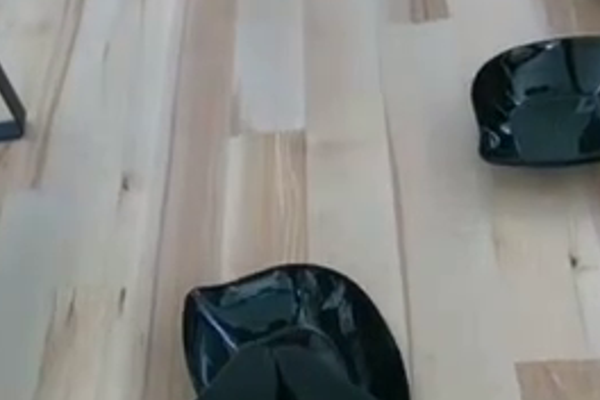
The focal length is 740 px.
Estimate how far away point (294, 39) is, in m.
0.459
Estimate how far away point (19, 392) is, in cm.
35.7
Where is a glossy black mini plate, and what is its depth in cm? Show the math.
Position in the image: (296, 305)
Edge pixels: (185, 318), (397, 346)
Apparent size = √((397 − 185)² + (346 − 318)²) = 214 px
Physical size ≈ 9.3 cm
Distance from the camera = focal length × physical size ÷ apparent size = 740 × 9.3 ÷ 214 = 32.2 cm
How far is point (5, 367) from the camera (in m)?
0.366
